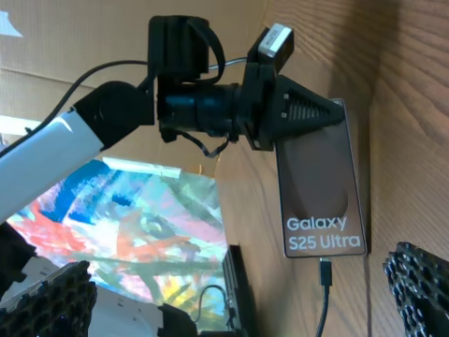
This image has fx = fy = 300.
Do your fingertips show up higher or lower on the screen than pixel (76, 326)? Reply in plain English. In the camera image, the fingertips appear higher than pixel (76, 326).
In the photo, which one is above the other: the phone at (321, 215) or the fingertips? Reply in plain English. The phone at (321, 215) appears above the fingertips in the photo.
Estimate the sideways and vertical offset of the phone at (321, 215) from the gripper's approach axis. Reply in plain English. It's 88 mm right and 92 mm down.
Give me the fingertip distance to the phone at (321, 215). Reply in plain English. 216 mm, roughly.
